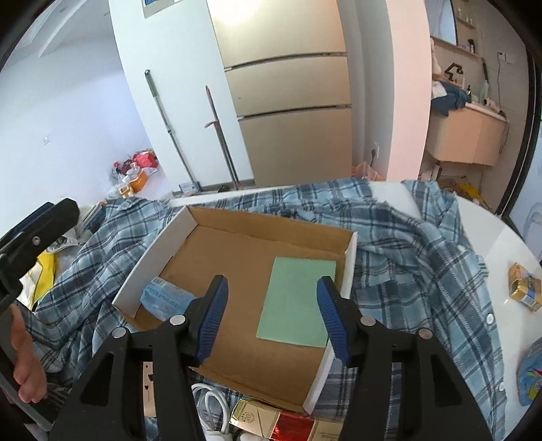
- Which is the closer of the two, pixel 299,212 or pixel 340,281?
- Pixel 340,281 is closer to the camera.
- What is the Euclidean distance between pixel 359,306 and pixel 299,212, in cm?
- I get 15.5 centimetres.
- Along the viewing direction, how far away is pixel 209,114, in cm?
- Maybe 129.7 centimetres.
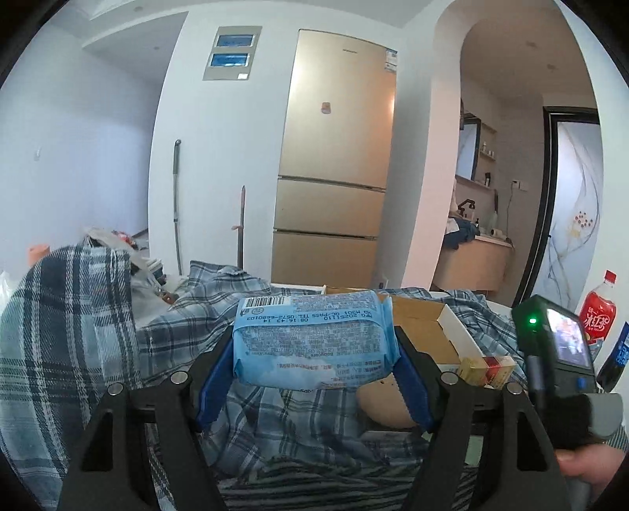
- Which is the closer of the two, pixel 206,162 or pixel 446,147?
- Pixel 446,147 is closer to the camera.
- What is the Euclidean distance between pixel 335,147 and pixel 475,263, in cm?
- I get 124.3 centimetres.
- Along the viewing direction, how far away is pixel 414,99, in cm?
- Maybe 119.4 centimetres.
